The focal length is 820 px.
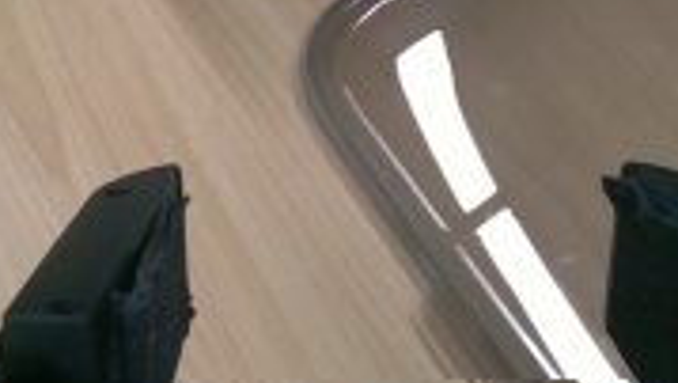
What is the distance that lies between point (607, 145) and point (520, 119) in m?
0.029

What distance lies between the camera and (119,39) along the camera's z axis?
0.883 feet

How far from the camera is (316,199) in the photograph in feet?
0.834

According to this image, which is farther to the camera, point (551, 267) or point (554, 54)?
point (554, 54)

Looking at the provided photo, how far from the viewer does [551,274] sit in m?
0.248

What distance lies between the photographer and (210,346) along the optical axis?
24.0 cm

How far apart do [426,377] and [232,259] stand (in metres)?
0.066

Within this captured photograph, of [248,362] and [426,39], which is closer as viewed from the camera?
[248,362]

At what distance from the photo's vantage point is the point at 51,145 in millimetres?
258

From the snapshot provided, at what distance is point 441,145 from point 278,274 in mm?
65

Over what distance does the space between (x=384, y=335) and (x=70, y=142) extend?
4.53 inches

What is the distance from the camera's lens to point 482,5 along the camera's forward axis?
0.903 ft

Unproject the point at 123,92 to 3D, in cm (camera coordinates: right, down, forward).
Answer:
(-7.0, -3.2, 26.4)

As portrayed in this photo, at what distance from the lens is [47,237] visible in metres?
0.249

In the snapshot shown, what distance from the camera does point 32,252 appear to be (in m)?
0.247

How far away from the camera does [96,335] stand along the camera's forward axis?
6.9 centimetres

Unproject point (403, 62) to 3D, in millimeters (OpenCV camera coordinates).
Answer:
(21, -42, 268)

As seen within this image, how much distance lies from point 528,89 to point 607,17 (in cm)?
3.9

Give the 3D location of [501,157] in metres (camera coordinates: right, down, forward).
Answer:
(0.051, -0.011, 0.259)

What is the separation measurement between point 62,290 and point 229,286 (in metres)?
0.174

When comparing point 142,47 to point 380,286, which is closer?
point 380,286
